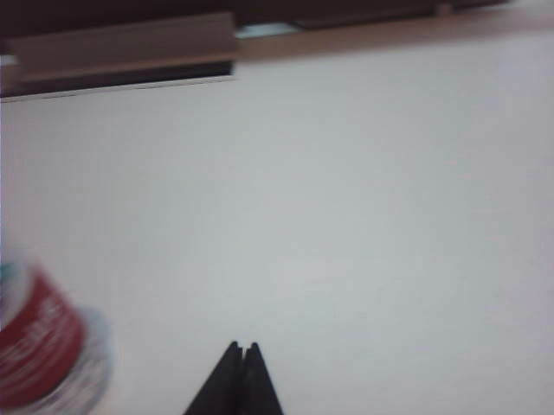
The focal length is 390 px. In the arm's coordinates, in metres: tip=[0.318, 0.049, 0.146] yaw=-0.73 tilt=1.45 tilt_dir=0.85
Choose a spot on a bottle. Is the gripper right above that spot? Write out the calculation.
Bottle: at (54, 354)
Where the gripper would land: below the image
Gap right in the image ~ -0.108 m
Gap up in the image ~ 0.049 m
Image right, in the arm's axes = (cos(yaw), sin(yaw)) = (cos(-0.73), sin(-0.73)) = (0.745, -0.667)
Image up, in the arm's axes = (-sin(yaw), cos(yaw)) = (0.667, 0.745)
Move = gap right * image right + gap up * image up = -0.108 * (0.745, -0.667) + 0.049 * (0.667, 0.745) = (-0.048, 0.109) m
Target = tip + move = (0.318, 0.049) + (-0.048, 0.109) = (0.270, 0.158) m
Distance to move = sqrt((-0.048)**2 + 0.109**2) = 0.119 m
Lined up (within 0.02 m)? 0.119 >= 0.02, so no
